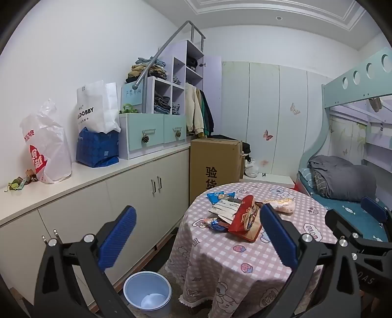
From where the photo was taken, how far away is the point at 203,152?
1.347m

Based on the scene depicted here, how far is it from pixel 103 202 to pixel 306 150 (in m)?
2.119

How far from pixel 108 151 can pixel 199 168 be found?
0.837 meters

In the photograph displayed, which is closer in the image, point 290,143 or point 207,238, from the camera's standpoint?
point 207,238

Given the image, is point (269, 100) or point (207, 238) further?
point (269, 100)

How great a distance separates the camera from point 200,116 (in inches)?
58.77

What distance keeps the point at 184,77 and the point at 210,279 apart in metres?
1.599

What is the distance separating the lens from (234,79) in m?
1.704

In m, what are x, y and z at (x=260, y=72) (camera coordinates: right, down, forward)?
(0.803, -1.164, 1.561)

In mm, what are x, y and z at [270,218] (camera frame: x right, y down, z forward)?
(51, 38, 91)

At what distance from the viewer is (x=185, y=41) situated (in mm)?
1237

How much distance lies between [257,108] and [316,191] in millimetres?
1201

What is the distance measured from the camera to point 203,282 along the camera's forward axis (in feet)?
1.175

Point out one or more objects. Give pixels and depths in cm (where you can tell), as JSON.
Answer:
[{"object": "red snack bag", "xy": [245, 215], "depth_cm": 36.9}, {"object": "light blue bin", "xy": [147, 293]}, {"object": "long white cabinet", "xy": [73, 196], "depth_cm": 45.4}, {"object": "pink checked cloth", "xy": [245, 264], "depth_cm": 27.1}, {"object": "blue bag", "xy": [97, 149], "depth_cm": 70.6}, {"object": "cardboard box", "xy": [215, 166], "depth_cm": 133.8}]

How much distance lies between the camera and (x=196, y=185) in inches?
57.20

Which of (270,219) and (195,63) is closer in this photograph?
(270,219)

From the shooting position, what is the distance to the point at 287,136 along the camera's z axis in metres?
1.634

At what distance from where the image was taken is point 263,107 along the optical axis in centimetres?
166.7
